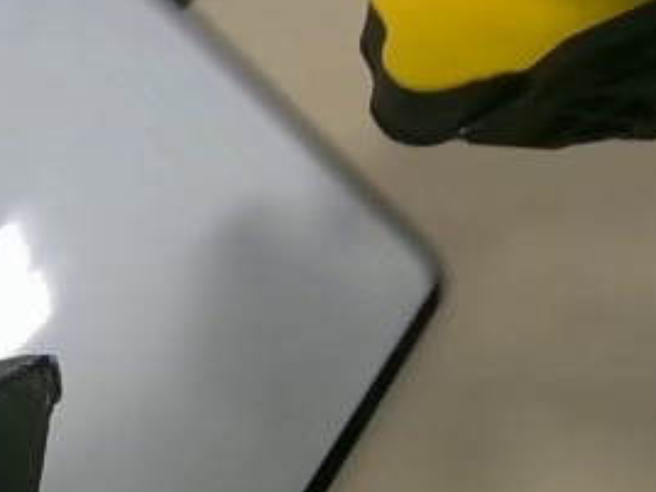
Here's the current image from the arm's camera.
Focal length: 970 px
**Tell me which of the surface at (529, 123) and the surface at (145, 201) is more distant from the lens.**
the surface at (145, 201)

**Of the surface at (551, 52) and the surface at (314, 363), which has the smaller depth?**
the surface at (551, 52)

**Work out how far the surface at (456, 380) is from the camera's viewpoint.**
about 24.9 centimeters

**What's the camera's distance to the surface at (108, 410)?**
about 19.3 centimeters

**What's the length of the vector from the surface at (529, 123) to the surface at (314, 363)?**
about 7.8 centimeters

